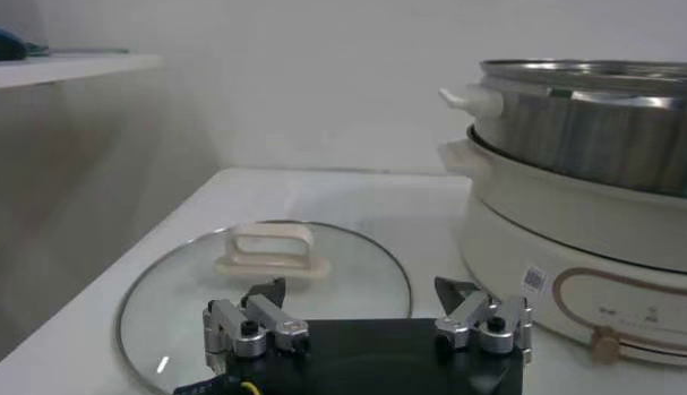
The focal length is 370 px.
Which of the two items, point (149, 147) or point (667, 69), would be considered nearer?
point (667, 69)

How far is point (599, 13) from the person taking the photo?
0.587m

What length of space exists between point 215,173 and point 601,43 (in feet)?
2.370

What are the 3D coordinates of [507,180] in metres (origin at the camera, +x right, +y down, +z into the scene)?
(0.143, -0.015, 0.324)

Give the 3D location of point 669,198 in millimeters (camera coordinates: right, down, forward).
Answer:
(212, 1, 240)

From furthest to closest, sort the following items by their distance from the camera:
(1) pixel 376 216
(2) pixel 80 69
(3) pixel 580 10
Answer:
1. (3) pixel 580 10
2. (1) pixel 376 216
3. (2) pixel 80 69

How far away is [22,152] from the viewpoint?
746 millimetres

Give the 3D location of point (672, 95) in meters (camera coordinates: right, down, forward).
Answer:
(0.202, -0.062, 0.226)

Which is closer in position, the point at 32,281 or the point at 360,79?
the point at 360,79

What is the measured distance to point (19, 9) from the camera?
64.7cm

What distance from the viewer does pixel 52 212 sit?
2.615 ft

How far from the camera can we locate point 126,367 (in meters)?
0.294

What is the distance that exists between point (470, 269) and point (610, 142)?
0.210m

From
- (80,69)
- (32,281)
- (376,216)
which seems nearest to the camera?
(80,69)

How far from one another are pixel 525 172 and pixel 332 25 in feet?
1.487

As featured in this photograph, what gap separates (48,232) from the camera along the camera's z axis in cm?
81.7

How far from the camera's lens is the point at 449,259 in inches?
17.45

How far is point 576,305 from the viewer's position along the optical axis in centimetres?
29.7

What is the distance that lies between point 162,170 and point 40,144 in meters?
0.250

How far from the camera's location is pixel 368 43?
0.632 m

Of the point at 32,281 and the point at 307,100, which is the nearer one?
the point at 307,100

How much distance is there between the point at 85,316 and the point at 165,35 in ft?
1.657

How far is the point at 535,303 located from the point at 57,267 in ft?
3.263
